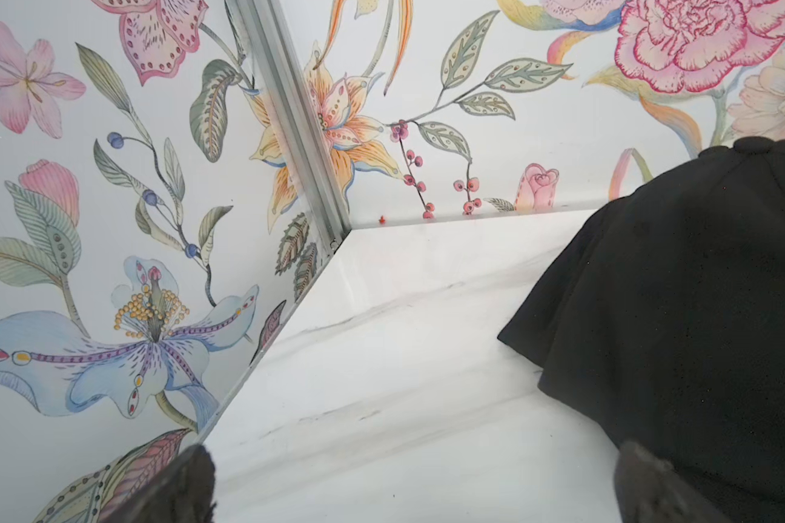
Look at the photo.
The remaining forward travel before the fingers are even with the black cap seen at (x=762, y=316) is 6.7 cm.
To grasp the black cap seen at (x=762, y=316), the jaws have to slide right.
